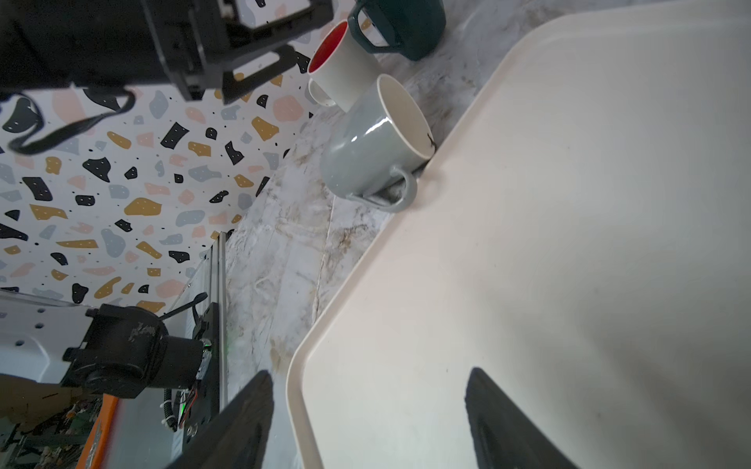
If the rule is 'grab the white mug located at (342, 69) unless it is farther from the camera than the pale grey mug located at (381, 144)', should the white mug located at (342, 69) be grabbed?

no

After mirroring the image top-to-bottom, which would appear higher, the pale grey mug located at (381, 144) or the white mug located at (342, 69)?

the pale grey mug

